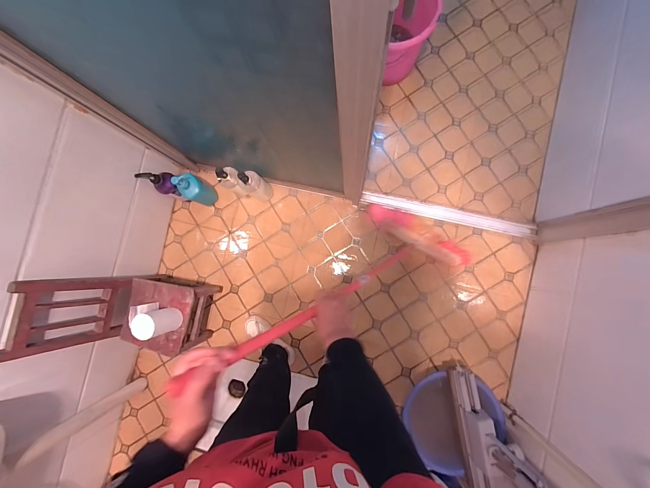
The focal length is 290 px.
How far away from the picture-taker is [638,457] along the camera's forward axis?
0.640 m

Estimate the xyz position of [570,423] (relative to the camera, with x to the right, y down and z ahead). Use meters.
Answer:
(0.689, 0.504, 0.827)

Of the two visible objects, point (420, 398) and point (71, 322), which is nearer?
point (71, 322)

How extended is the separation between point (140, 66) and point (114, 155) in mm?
296

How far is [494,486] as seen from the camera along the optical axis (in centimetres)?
95.6

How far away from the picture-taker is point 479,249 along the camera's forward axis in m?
1.167

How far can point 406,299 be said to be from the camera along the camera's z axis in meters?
1.182

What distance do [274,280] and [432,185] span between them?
793 mm

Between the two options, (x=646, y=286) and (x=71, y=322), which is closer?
(x=646, y=286)

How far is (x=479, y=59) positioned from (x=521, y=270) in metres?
0.941

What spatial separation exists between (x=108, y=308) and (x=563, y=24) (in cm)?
213.4

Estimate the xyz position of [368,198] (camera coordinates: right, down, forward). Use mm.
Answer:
(179, -187, 1202)

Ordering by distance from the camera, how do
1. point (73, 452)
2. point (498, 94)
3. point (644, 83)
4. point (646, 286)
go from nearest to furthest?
point (646, 286), point (644, 83), point (73, 452), point (498, 94)

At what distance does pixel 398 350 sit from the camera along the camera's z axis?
1.182 metres

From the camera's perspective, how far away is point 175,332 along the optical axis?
39.85 inches

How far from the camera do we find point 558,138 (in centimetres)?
118.5

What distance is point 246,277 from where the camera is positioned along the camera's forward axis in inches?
49.90

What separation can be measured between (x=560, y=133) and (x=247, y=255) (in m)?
1.372

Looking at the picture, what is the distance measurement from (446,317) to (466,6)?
1.378 metres

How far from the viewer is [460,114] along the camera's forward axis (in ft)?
4.205

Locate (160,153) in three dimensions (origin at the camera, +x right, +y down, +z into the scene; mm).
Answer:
(-626, -343, 1120)

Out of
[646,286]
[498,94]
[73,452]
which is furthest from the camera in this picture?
[498,94]

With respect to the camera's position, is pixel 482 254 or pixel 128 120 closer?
pixel 128 120
